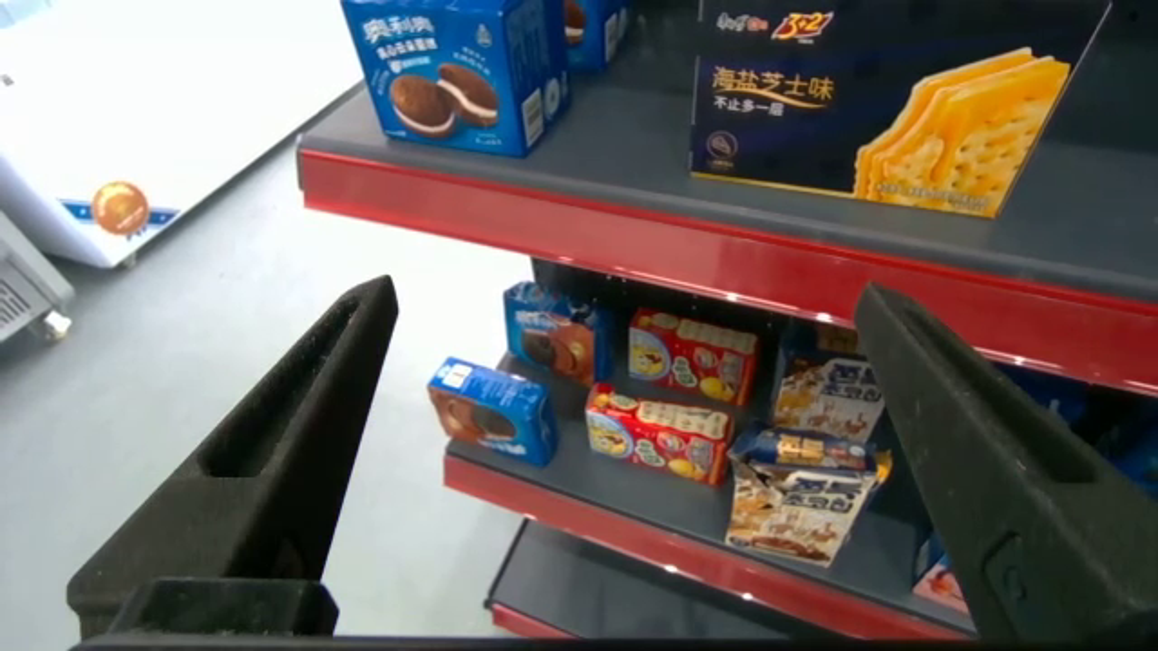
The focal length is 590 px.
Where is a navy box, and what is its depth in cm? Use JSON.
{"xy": [464, 56], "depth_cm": 32.6}
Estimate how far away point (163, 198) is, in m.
1.652
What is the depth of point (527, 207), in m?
0.336
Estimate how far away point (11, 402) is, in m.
1.352
